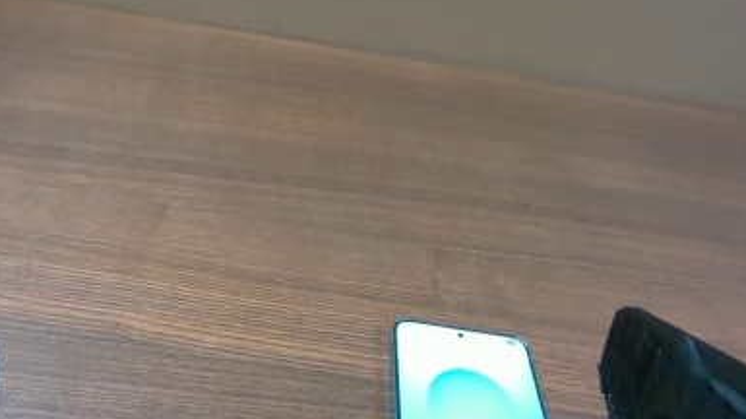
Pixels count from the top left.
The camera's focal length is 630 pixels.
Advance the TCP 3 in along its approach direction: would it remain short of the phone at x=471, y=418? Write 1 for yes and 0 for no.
1
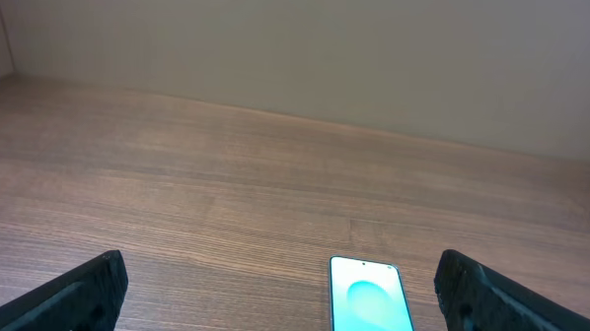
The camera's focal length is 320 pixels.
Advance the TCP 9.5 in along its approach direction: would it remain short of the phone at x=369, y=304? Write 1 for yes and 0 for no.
0
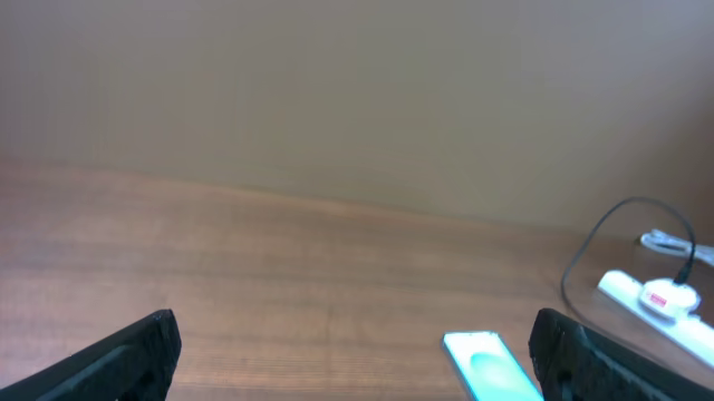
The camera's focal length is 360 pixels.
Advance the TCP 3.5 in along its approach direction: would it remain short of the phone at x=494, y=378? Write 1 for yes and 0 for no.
1
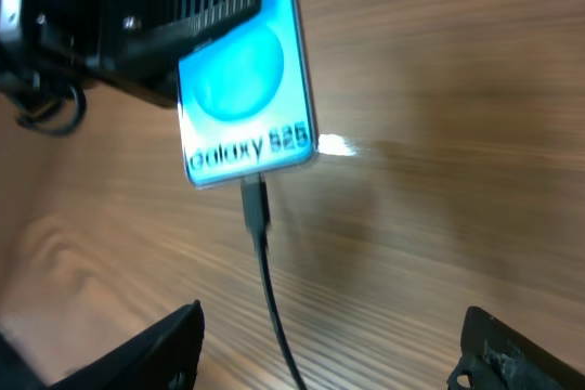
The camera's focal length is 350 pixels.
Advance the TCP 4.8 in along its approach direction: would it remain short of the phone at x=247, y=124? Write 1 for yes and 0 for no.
0
